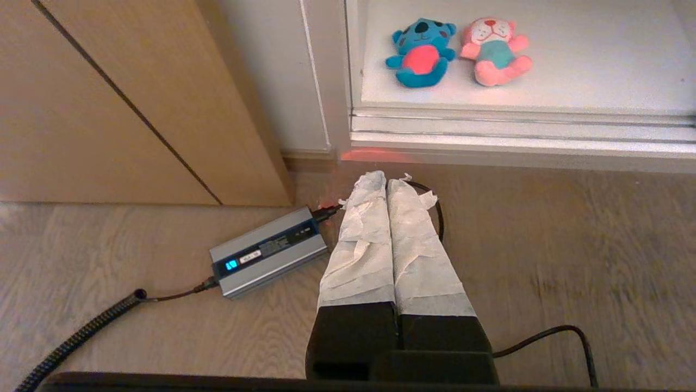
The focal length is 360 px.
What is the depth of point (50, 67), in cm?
43.1
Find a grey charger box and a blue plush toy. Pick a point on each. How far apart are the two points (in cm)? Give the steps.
Grey charger box: at (262, 255), depth ≈ 71.3 cm
Blue plush toy: at (424, 56), depth ≈ 77.5 cm
Offset in the image plane ≈ 54.3 cm
Depth offset = 77.5 - 71.3 = 6.2 cm
Total distance = √(offset in the image plane² + depth offset²) = √(54.3² + 6.2²) = 54.7 cm
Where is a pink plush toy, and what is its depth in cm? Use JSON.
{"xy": [491, 41], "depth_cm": 78.8}
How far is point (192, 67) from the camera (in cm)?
42.3
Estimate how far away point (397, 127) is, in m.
0.803
